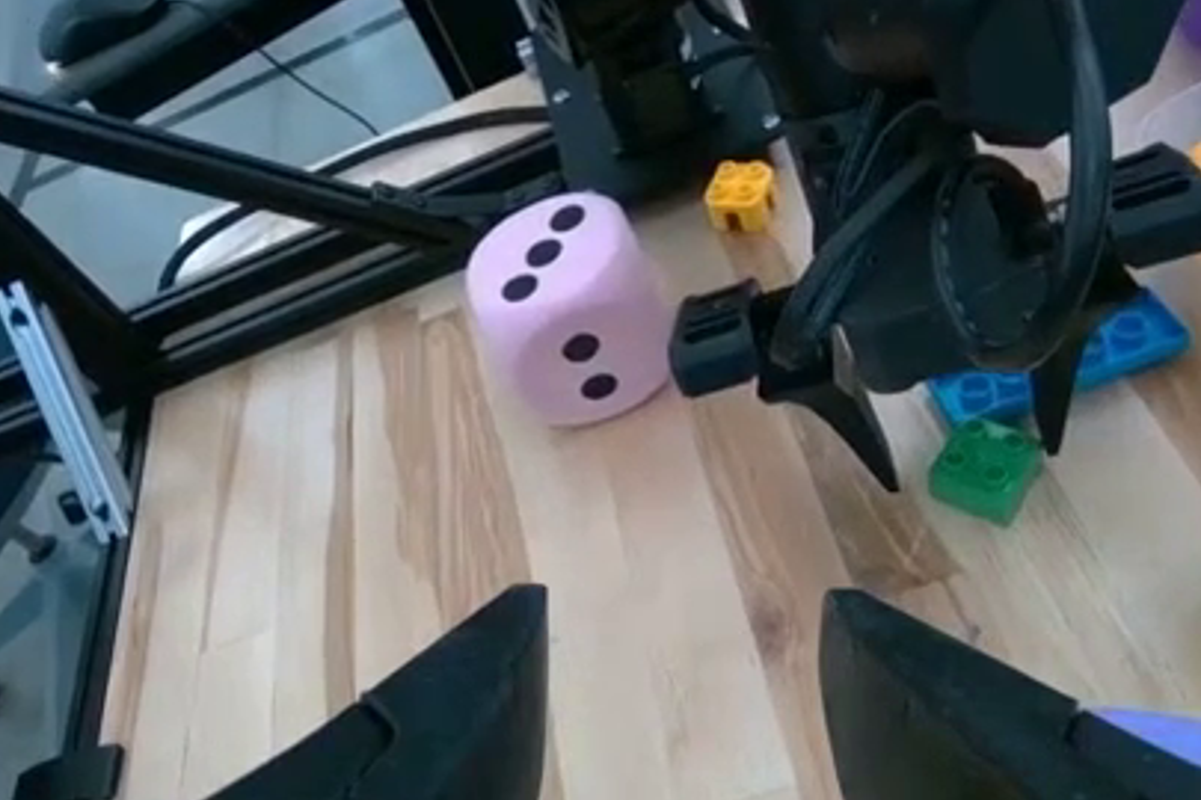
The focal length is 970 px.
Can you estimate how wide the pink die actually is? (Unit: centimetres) 8
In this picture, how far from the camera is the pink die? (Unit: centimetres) 42
